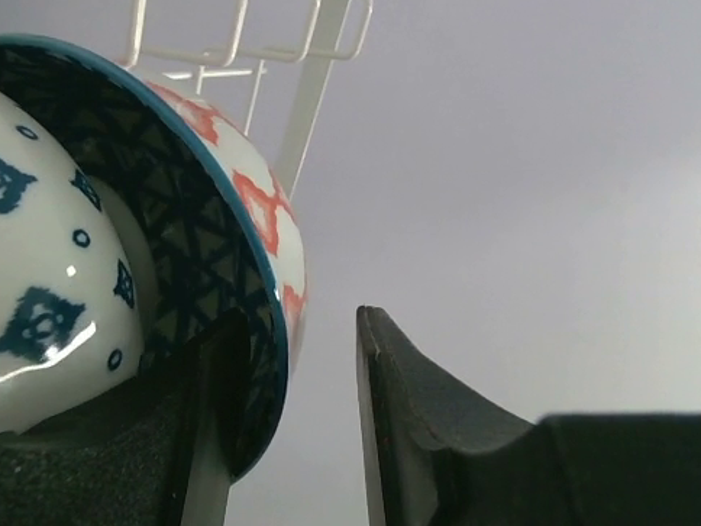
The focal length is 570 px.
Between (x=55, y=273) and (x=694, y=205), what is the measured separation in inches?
23.78

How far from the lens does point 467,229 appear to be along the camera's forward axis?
52.5 cm

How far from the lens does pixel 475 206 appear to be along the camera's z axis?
52.0 cm

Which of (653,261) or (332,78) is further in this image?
(653,261)

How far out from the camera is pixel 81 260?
0.286 feet

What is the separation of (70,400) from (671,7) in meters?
0.571

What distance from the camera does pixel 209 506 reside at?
0.102 metres

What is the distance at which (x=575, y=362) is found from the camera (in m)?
0.588

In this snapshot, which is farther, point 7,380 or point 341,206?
point 341,206

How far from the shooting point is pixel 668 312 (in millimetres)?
586

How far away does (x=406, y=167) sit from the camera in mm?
499

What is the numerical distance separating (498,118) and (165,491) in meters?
0.478

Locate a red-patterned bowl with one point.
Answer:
(258, 203)

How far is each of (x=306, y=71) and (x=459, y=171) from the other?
0.891ft

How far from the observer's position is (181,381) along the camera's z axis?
0.092 meters

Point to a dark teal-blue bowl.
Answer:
(200, 254)

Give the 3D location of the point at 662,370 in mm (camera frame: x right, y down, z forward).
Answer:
(327, 112, 607)

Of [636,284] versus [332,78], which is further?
[636,284]

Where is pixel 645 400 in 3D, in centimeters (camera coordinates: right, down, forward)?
(31.3, 14.6, 61.5)
